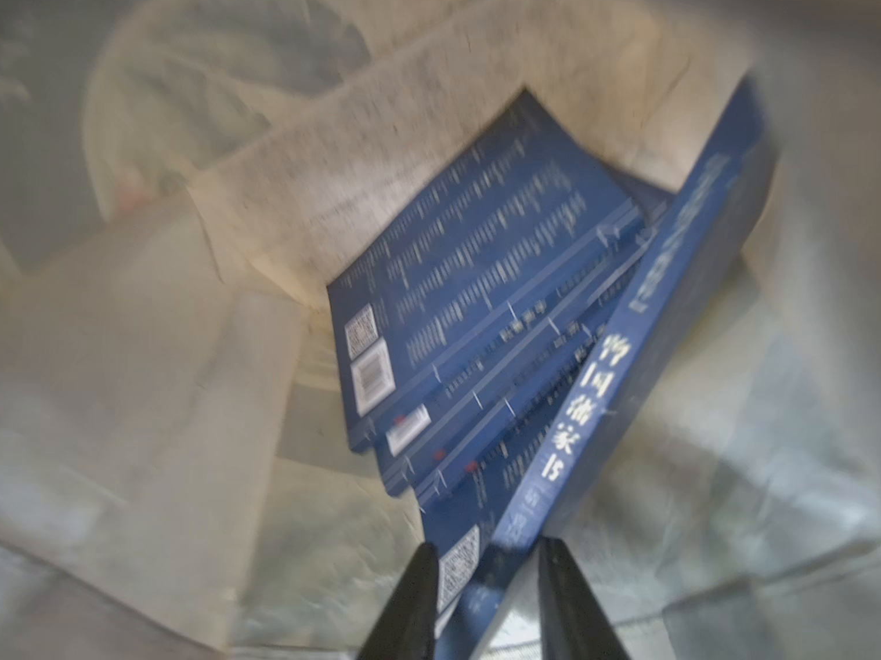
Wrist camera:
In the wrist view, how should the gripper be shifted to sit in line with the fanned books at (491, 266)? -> left 0.1 cm / up 3.1 cm
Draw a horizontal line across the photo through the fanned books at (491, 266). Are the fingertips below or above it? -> below
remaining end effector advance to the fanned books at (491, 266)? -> ~10.8 cm
